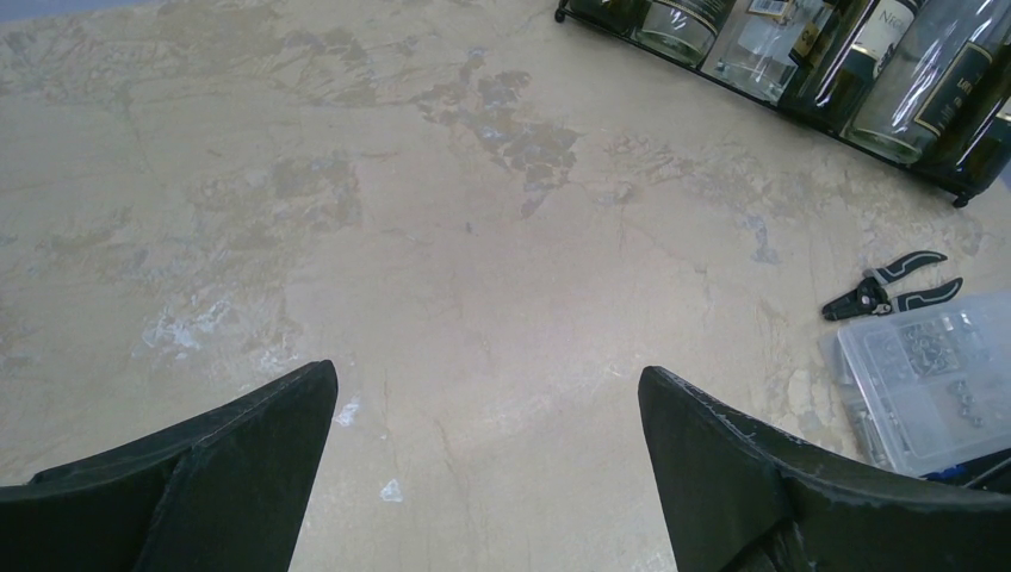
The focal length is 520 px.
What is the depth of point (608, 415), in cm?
44.2
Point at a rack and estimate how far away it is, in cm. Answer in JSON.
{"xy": [963, 196], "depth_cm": 56.8}
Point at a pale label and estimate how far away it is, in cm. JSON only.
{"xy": [886, 32], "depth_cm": 49.6}
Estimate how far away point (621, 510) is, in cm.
41.7
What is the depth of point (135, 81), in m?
0.474
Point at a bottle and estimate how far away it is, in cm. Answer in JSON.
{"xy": [942, 58], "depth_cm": 50.6}
